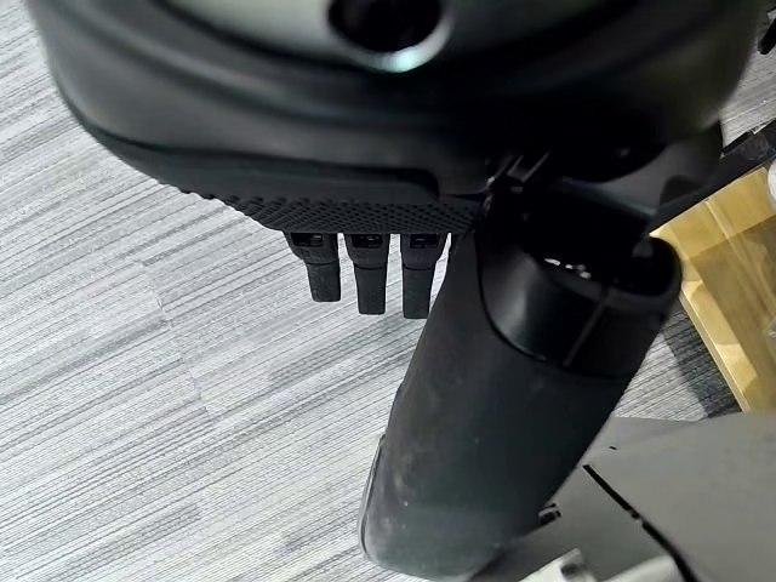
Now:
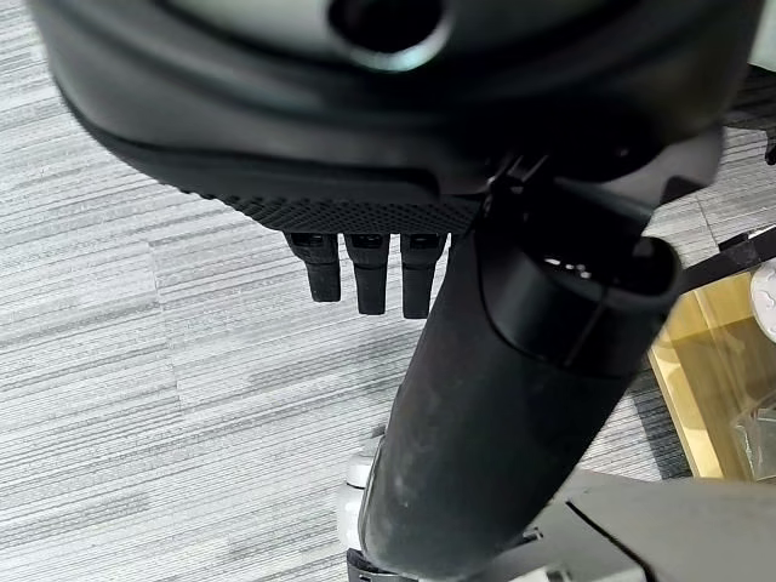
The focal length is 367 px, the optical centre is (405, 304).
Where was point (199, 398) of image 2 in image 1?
[225, 405]
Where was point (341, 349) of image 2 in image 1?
[353, 332]
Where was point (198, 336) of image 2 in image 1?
[211, 346]
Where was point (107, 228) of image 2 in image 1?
[99, 256]
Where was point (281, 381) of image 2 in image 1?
[301, 374]
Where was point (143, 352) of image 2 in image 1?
[162, 371]
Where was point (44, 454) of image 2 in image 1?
[89, 485]
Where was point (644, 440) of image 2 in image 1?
[675, 366]
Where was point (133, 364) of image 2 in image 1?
[155, 384]
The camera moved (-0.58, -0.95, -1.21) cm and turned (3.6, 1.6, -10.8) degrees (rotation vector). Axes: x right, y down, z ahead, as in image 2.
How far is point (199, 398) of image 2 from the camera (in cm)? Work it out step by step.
In image 1: (225, 405)
Lens distortion: small
Without the rotation = (225, 405) rotated by (-3.6, -1.6, 10.8) degrees = (190, 394)
Disparity in x = 190 - 199 = -9 px, too small to triangulate
Depth ≈ 53.7 cm
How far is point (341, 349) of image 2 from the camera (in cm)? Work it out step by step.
In image 1: (353, 332)
Lens distortion: small
Without the rotation = (353, 332) rotated by (-3.6, -1.6, 10.8) degrees = (336, 344)
Disparity in x = 336 - 341 = -5 px, too small to triangulate
Depth ≈ 55.2 cm
